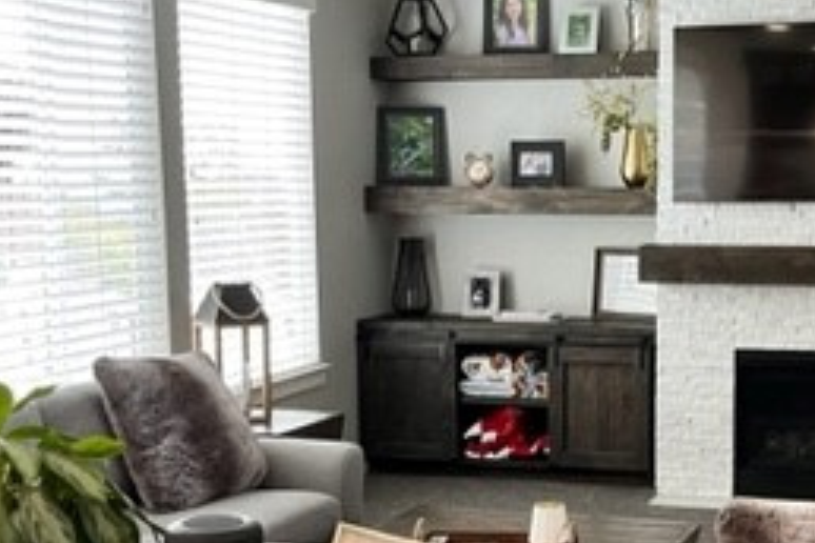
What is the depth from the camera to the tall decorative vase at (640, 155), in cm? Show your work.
Opposite edges: (640, 122), (637, 189)
Real span across the view ≈ 32.1 cm
Span in pixels = √((640 − 637)² + (189 − 122)²) = 67 px
Focal length ≈ 1440 px
Distance from the camera = focal length × real span / span in pixels = 1440 × 32.1 / 67 = 689.9 cm
